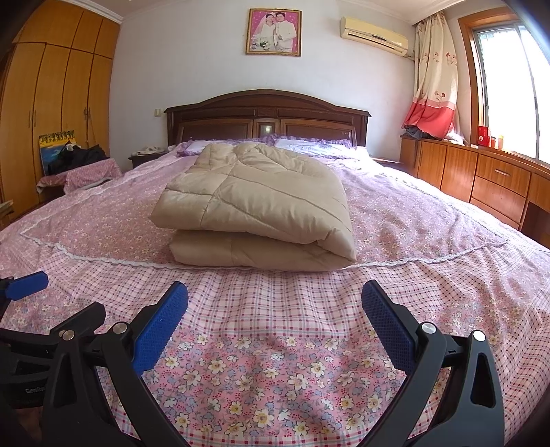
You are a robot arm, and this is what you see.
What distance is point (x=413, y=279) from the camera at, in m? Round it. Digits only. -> 0.20
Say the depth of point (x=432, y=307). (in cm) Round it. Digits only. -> 15
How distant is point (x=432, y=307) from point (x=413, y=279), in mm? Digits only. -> 50
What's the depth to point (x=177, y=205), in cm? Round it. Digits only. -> 21
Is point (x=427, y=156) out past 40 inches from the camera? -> yep
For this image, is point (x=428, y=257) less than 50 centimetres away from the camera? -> yep
